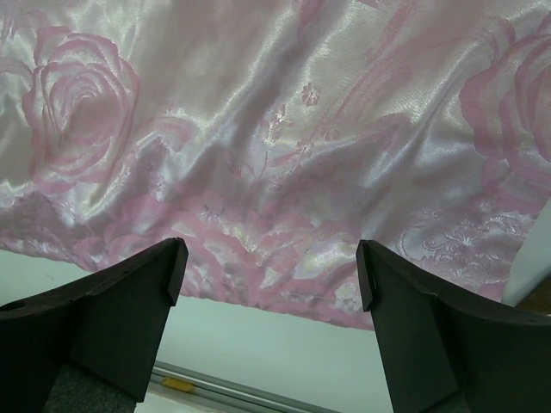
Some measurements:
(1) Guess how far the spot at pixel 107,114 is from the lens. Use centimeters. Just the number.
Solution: 26.8
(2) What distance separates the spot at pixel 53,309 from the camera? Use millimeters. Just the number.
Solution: 73
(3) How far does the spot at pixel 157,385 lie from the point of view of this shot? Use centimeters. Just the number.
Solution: 40.1
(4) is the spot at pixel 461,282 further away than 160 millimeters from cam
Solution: Yep
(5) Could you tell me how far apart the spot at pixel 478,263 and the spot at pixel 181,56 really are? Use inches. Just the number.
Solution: 10.2
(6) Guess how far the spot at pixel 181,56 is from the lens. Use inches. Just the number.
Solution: 9.3
